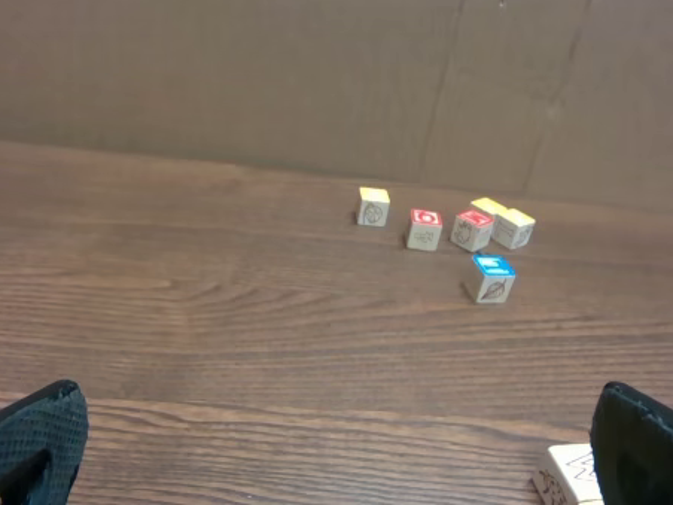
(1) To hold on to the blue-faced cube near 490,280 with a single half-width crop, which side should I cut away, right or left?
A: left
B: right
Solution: A
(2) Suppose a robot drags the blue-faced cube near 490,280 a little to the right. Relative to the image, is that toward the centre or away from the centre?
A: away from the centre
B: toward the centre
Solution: A
